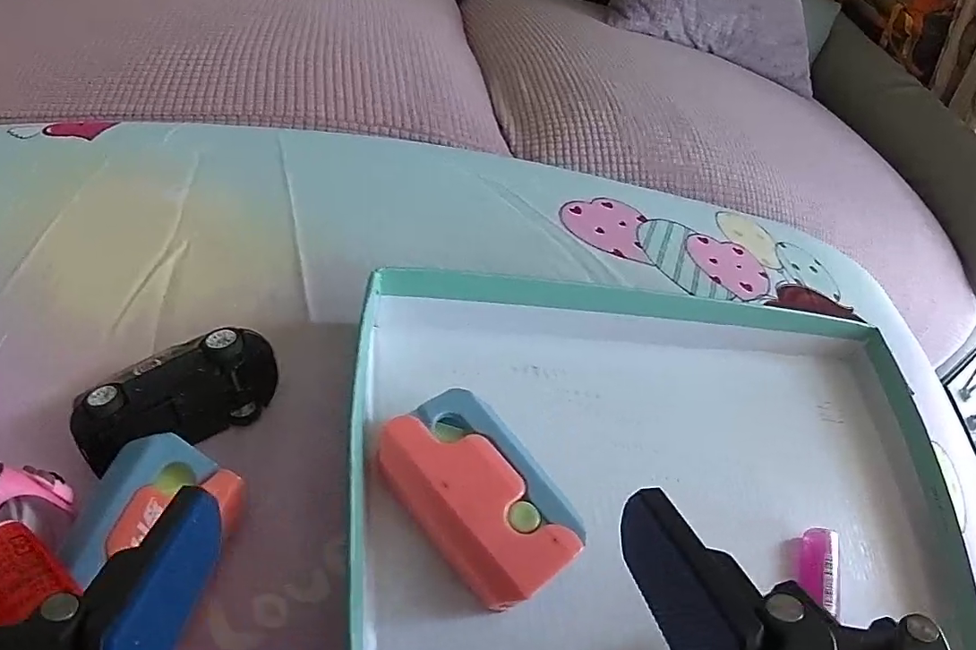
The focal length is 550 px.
**Question:** Out of the printed cloth near <63, 232> and the orange-and-blue slider toy near <481, 507>, which is closer in?
**Answer:** The orange-and-blue slider toy.

**Question:** distance the black toy car near <179, 393> and the orange-and-blue slider toy near <481, 507>
**Answer:** 10.1 cm.

**Question:** Need depth of the black toy car near <179, 393> from the camera.
**Answer:** 16.4 cm.

**Question:** Can you tell whether the orange-and-blue slider toy near <481, 507> is broader than 6 cm?
**Answer:** No.

